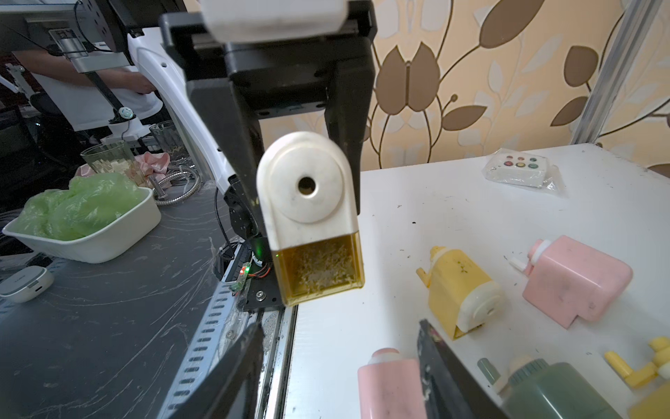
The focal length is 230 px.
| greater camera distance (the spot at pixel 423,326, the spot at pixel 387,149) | The spot at pixel 387,149. |
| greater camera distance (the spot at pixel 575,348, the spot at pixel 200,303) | The spot at pixel 200,303. |
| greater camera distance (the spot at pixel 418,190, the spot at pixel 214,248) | The spot at pixel 418,190. |
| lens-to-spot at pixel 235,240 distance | 0.456 meters. |
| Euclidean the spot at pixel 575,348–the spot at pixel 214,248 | 0.536 meters. |
